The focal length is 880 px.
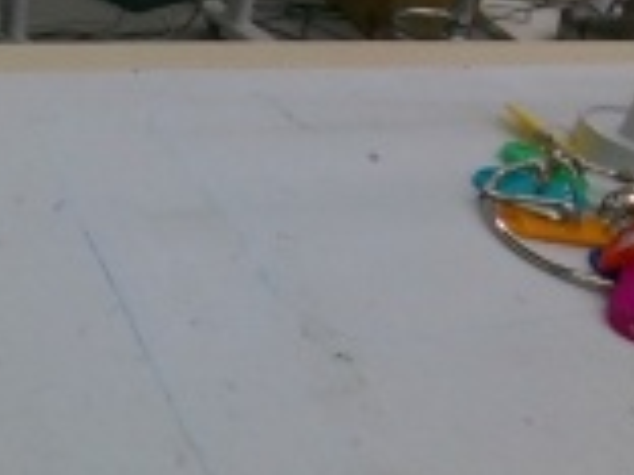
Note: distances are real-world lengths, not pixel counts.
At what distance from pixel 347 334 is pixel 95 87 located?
18.4 cm

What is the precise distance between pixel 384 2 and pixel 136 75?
6.678ft

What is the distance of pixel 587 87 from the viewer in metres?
0.537

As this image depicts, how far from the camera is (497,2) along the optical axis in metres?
2.801

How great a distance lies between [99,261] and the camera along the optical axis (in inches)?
11.31

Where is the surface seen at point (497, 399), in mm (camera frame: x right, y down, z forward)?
(53, 49, 281)

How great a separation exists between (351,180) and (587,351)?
0.116m

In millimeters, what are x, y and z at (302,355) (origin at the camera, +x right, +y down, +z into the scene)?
(-5, 36, 274)

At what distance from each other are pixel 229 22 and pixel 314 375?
1.966 metres

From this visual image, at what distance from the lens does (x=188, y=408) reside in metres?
0.242

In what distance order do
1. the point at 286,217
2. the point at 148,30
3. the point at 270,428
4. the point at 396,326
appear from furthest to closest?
the point at 148,30
the point at 286,217
the point at 396,326
the point at 270,428

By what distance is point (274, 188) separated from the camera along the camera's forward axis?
1.173ft

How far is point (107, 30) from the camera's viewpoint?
2138mm

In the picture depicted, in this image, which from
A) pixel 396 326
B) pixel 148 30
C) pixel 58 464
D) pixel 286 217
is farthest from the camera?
pixel 148 30

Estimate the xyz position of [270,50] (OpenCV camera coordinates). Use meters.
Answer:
(-0.030, -0.111, 0.531)

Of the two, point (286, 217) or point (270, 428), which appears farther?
point (286, 217)

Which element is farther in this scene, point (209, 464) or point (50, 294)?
point (50, 294)

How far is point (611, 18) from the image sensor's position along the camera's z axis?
249.9 cm

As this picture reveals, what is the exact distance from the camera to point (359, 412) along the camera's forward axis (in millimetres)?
259

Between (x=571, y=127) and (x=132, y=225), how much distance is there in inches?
10.07

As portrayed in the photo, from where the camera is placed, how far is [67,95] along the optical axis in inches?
15.14
